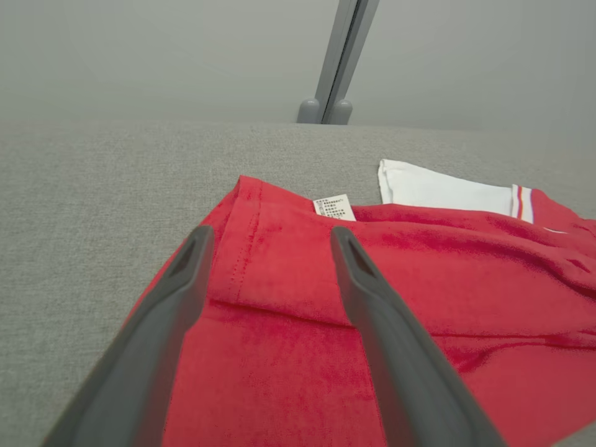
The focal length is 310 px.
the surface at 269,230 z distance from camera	178 millimetres
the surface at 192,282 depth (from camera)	78 millimetres
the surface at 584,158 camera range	380 millimetres
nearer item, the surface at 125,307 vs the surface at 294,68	the surface at 125,307
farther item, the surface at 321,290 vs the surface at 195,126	the surface at 195,126
